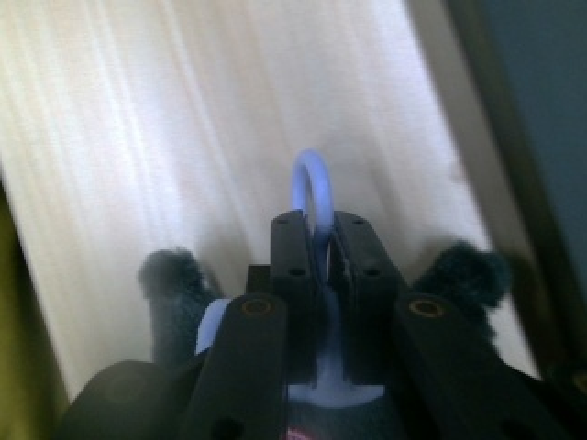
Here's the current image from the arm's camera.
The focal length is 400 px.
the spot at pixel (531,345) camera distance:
105 mm.
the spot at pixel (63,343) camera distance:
144 mm.
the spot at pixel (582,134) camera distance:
102 mm.
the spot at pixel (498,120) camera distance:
105 mm.
